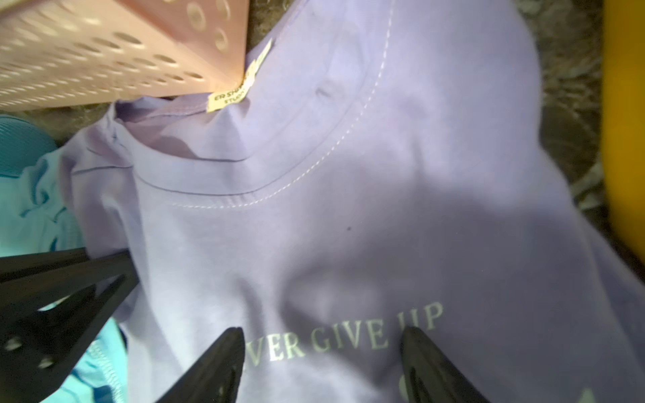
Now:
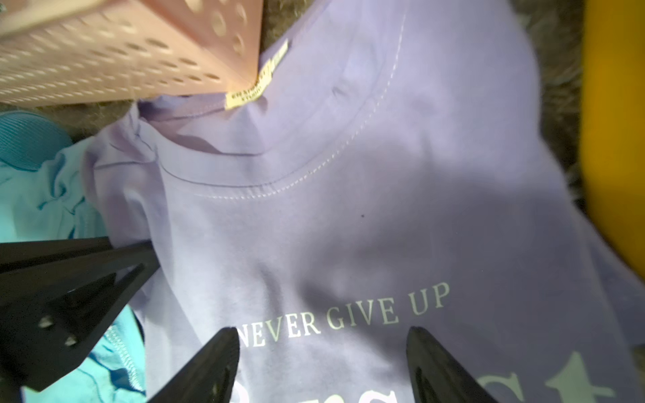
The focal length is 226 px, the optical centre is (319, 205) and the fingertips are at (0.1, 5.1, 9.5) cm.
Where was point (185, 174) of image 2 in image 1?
[160, 181]
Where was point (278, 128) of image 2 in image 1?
[260, 132]
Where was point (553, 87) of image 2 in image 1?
[568, 80]
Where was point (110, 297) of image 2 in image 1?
[90, 311]
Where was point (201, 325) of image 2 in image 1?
[177, 345]
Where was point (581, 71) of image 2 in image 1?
[599, 61]
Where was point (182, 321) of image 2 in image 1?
[161, 338]
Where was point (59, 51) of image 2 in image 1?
[26, 48]
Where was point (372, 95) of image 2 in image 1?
[358, 97]
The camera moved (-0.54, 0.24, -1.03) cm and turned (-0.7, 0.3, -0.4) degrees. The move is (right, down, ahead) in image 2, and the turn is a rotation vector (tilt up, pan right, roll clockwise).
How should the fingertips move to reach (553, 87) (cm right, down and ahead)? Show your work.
In image 1: (568, 80)
Lens distortion: small
With the camera's turn undone = (568, 80) rotated by (0.7, -0.3, 0.4) degrees = (568, 79)
Shift in x = 568 - 553 = 15 px
Pixels from centre = 568 - 319 = 249 px
Depth = (focal length * move right - pixels from centre * move ahead) / shift = (226 * (-0.54) - 249 * (-1.03)) / 15 = (-122.04 - (-256.47)) / 15 = 134.43 / 15 = 9.0 cm
Right of the camera ≈ 9.4 cm
Down from the camera ≈ -4.4 cm
From the fingertips = (right, down, depth) - fingertips = (9.4, -4.4, 9.0) - (0.1, 5.1, 9.5) = (9.3, -9.5, -0.5) cm
Between the fingers? no
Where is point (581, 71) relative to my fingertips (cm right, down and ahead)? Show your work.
In image 1: (599, 61)
Lens distortion: small
With the camera's turn undone = (599, 61) rotated by (0.7, -0.3, 0.4) degrees = (599, 60)
Shift in x = 599 - 581 = 18 px
Pixels from centre = 599 - 319 = 280 px
Depth = (focal length * move right - pixels from centre * move ahead) / shift = (226 * (-0.54) - 280 * (-1.03)) / 18 = (-122.04 - (-288.4)) / 18 = 166.36 / 18 = 9.2 cm
Right of the camera ≈ 10.7 cm
Down from the camera ≈ -5.2 cm
From the fingertips = (right, down, depth) - fingertips = (10.7, -5.2, 9.2) - (0.1, 5.1, 9.5) = (10.6, -10.3, -0.3) cm
Between the fingers? no
